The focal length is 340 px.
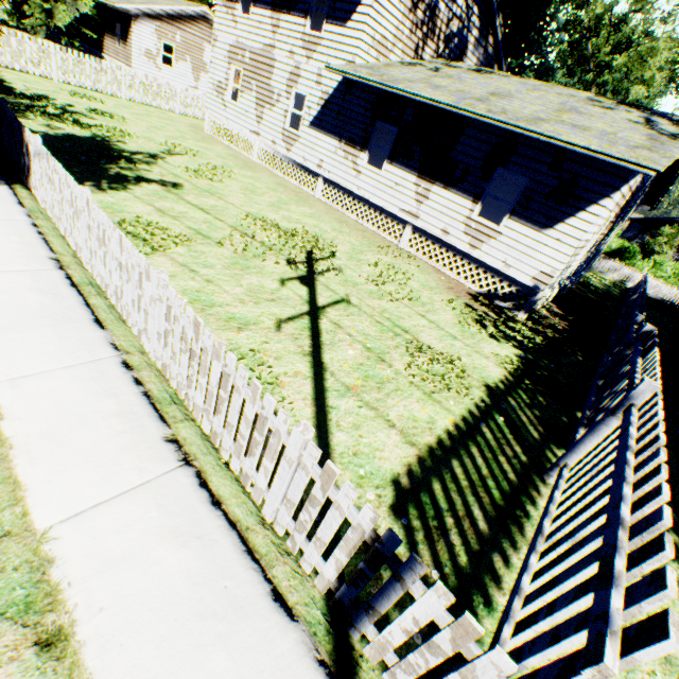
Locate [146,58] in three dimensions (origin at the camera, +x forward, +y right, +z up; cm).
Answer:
(2628, -1491, 2172)

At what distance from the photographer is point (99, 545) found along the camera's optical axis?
8.54 ft

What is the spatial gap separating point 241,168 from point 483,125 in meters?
10.3

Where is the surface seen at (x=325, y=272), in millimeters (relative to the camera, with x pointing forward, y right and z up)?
(8719, -368, 1730)

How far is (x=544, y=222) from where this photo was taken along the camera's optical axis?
9.82 meters

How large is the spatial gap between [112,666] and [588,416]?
7071mm

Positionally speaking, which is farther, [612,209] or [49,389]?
[612,209]

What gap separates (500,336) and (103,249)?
8.79 meters

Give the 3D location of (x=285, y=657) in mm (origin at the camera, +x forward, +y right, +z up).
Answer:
(2434, -384, -2278)

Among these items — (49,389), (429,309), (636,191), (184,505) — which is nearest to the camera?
(184,505)

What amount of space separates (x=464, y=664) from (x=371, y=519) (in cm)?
93

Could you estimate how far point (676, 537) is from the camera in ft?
16.2

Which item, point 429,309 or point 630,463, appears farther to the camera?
point 429,309

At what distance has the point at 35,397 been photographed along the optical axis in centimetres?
339

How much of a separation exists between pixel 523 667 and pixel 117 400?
4204mm

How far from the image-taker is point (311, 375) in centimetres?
522

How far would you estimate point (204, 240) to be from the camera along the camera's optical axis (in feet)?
25.9

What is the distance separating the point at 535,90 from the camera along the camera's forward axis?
1206cm

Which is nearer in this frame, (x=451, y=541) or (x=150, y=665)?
(x=150, y=665)

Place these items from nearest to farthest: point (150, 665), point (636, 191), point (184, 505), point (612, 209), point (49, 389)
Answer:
point (150, 665) → point (184, 505) → point (49, 389) → point (612, 209) → point (636, 191)

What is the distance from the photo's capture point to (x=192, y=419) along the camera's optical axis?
383 centimetres

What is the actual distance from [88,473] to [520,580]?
13.2ft

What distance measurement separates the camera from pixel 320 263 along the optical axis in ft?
29.9
